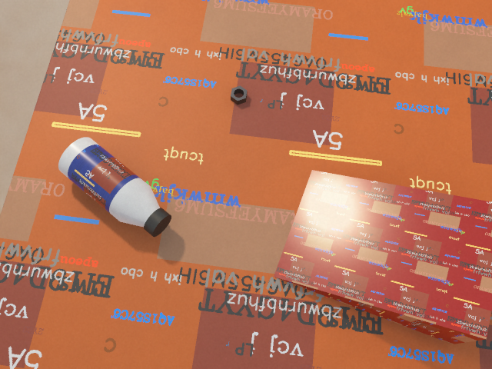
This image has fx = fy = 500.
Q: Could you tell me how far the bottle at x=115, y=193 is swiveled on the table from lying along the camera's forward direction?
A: About 51°.
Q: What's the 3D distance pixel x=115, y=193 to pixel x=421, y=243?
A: About 32.3 cm.
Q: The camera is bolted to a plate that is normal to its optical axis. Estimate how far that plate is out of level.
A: About 21°.
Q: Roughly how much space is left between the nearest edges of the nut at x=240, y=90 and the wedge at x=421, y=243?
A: About 12.2 cm.
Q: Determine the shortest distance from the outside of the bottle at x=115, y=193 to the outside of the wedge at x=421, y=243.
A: About 12.9 cm.
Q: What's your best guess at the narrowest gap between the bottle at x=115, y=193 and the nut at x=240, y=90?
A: About 15.4 cm.
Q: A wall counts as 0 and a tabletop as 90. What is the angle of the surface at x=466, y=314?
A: About 69°.
